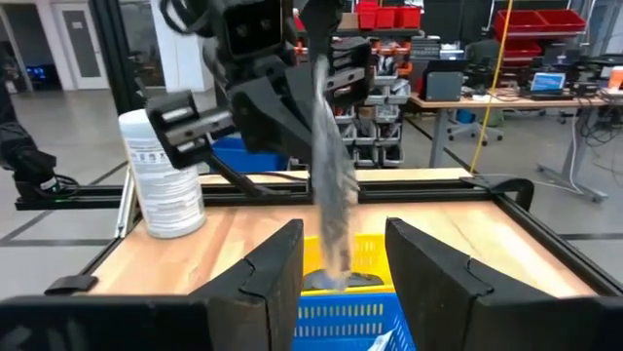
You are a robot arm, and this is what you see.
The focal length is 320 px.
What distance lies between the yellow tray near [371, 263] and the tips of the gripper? 380 millimetres, roughly.
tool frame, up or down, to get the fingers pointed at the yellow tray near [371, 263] The gripper should go down.
